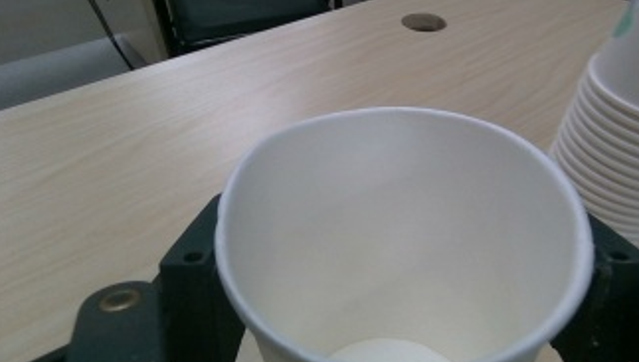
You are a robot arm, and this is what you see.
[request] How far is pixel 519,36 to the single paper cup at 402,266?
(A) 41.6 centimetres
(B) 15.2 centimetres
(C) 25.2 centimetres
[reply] A
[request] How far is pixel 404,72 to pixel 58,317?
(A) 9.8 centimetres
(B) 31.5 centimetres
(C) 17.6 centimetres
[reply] B
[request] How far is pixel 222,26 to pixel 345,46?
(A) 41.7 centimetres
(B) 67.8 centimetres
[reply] B
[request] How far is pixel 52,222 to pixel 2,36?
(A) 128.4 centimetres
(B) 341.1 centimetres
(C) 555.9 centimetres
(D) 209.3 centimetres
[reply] A
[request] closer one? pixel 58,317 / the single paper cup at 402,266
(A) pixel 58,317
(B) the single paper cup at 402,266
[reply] B
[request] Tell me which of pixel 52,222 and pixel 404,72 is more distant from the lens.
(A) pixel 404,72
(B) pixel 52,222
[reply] A
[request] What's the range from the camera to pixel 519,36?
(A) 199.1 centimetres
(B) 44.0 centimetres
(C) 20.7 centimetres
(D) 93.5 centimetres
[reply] B
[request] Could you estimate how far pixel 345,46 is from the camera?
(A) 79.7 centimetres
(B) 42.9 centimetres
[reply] B
